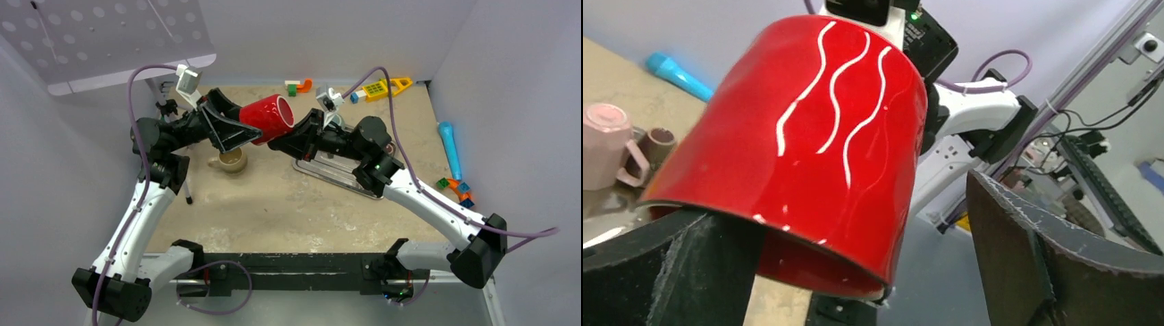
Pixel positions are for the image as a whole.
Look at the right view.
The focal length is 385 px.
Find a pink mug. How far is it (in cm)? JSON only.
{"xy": [593, 147], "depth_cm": 51.4}
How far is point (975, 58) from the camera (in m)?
0.817
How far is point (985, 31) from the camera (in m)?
0.789
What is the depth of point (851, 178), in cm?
11.0
